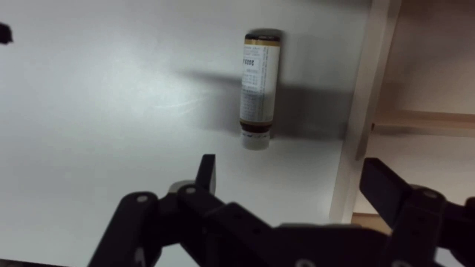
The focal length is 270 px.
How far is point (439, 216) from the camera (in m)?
0.094
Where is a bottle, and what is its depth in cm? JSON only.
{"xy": [261, 43], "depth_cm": 16.9}
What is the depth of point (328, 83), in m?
0.200
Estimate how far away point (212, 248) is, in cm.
9.7
